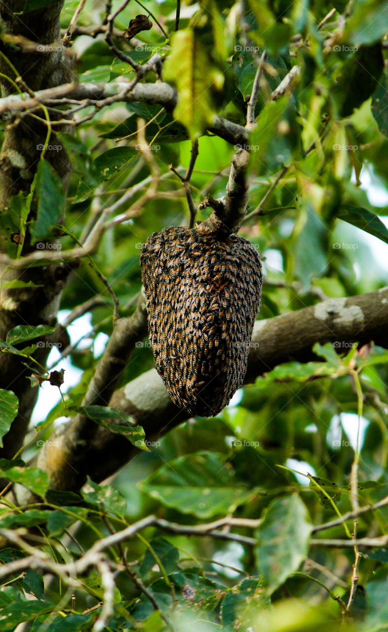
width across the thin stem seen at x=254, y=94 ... 0.7 cm.
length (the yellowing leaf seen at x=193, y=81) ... 9.8 cm.
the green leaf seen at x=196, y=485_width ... 6.6 cm.
